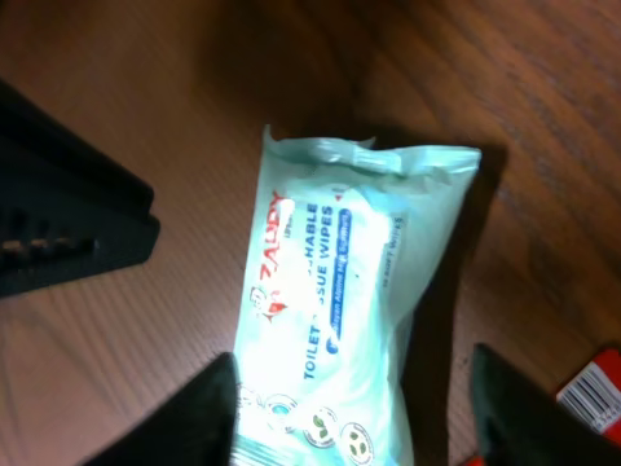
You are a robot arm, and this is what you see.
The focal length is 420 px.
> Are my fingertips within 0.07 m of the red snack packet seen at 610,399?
No
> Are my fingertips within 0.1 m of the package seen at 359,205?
Yes
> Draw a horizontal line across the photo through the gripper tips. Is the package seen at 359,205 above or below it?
Above
